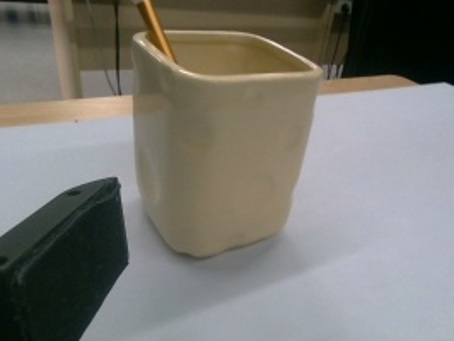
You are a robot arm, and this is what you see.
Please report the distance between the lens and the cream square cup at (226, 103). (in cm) Approximately 16.2 cm.
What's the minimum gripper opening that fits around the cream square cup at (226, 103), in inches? The cream square cup at (226, 103): about 3.8 in.
